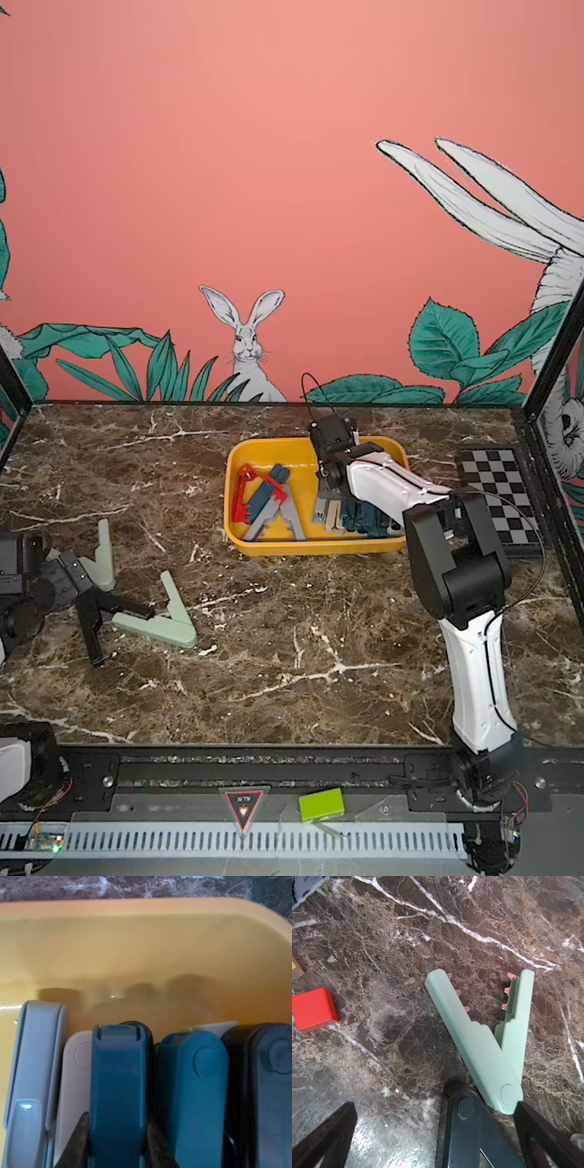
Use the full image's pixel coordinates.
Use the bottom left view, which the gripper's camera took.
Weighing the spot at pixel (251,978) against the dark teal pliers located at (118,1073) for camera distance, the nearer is the dark teal pliers located at (118,1073).
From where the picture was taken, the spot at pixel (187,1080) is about 8.9 cm away.
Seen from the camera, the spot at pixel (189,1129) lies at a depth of 8.6 cm.
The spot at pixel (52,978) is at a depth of 10.0 cm.
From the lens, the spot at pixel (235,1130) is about 9.6 cm away.
